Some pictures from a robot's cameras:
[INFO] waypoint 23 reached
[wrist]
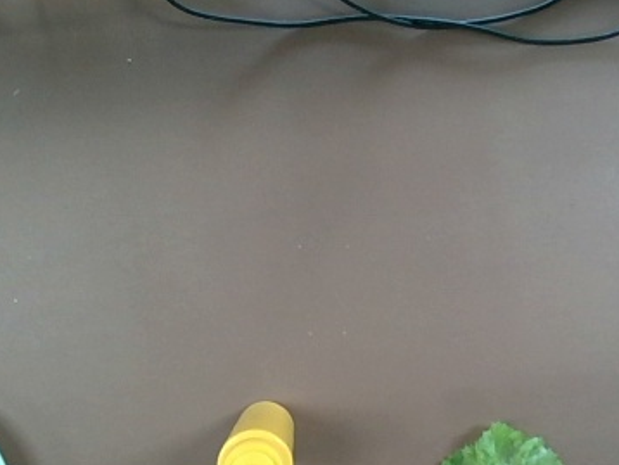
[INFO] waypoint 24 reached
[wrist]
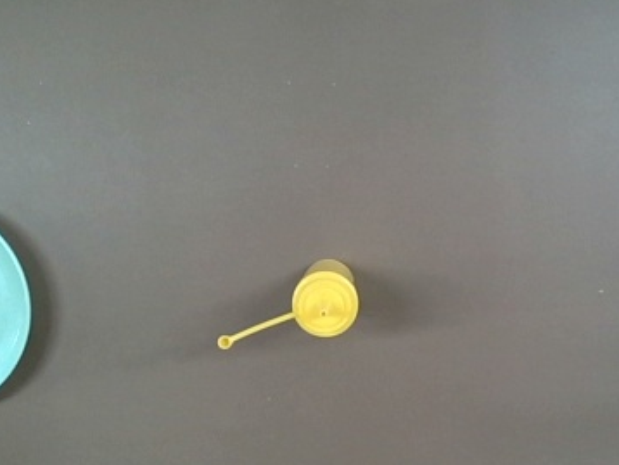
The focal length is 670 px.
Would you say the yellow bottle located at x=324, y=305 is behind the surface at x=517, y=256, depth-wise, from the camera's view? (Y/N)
N.

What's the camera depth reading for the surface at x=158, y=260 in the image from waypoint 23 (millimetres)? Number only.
570

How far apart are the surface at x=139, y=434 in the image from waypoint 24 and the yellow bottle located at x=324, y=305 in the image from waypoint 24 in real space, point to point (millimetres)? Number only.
281

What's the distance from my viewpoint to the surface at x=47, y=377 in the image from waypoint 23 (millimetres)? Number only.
559

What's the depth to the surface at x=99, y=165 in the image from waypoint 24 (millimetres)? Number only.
632

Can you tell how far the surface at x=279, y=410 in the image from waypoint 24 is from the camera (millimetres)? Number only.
628

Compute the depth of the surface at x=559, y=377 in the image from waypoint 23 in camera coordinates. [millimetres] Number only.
557

